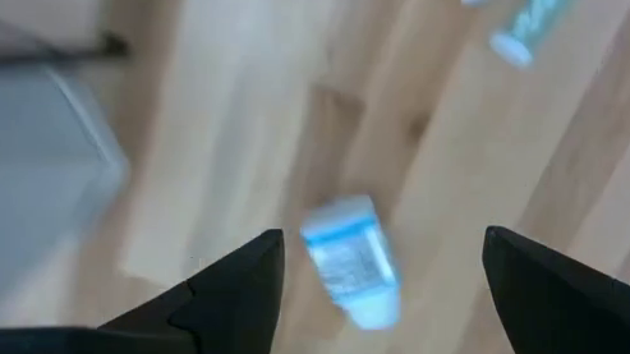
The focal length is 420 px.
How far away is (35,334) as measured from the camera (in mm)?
38

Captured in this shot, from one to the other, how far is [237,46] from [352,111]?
85 millimetres

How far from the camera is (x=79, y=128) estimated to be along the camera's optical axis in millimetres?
262

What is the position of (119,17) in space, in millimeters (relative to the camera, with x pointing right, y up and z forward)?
(-123, 101, 270)

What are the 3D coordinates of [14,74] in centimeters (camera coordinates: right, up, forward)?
(-16.7, 5.7, 24.2)

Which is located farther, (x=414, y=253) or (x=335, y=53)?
(x=414, y=253)

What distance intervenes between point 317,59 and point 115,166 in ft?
0.494

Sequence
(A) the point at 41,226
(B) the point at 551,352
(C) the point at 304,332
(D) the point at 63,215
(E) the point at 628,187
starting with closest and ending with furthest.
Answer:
(B) the point at 551,352 < (A) the point at 41,226 < (D) the point at 63,215 < (E) the point at 628,187 < (C) the point at 304,332

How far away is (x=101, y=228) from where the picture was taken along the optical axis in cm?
31.9

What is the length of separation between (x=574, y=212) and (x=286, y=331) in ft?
0.776

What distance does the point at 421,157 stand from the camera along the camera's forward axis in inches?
11.11

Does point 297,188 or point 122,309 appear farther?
point 122,309

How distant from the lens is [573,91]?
25.9 centimetres

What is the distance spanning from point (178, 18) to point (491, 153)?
0.736 feet

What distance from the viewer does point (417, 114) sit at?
0.273m

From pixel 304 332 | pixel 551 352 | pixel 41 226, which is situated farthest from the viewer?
pixel 304 332

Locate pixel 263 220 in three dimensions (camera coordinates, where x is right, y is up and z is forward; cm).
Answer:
(-3.7, -3.2, 30.7)

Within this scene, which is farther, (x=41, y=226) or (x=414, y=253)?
(x=414, y=253)

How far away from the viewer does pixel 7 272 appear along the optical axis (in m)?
0.201

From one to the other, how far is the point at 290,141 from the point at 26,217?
5.97 inches

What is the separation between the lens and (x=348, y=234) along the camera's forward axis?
0.858 feet

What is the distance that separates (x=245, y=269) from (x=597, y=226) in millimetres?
301

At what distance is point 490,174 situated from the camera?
281 mm
